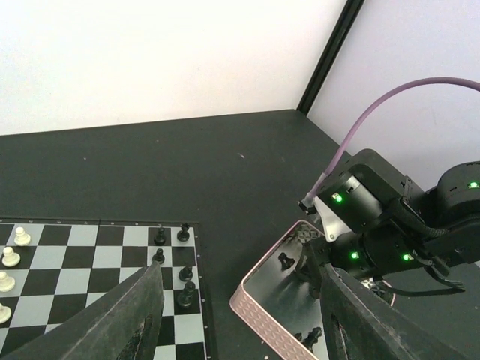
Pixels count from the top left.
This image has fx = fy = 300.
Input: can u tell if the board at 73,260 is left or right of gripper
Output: Left.
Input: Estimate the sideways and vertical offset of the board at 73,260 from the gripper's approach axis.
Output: 204mm left, 165mm down.
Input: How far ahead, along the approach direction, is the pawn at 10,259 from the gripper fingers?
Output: About 180mm.
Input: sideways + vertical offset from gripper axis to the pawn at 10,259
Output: 260mm left, 147mm down.
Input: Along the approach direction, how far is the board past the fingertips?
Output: About 200mm.
